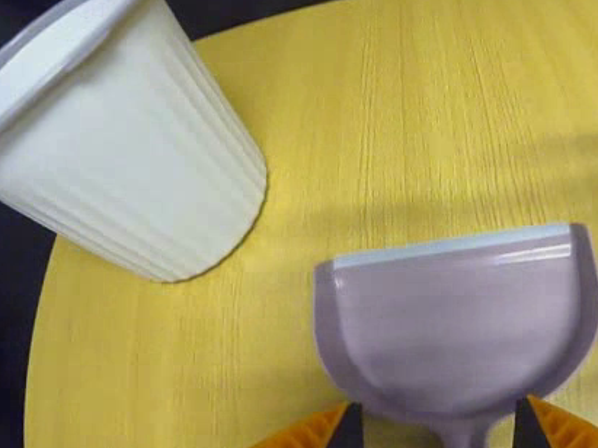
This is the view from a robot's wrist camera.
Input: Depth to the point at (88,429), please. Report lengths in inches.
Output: 14.1 inches
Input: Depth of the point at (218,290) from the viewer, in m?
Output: 0.365 metres
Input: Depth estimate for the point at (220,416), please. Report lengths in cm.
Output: 31.0 centimetres
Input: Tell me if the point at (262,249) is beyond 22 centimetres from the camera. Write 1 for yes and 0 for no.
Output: 1
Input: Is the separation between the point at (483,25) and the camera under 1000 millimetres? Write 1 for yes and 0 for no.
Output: 1
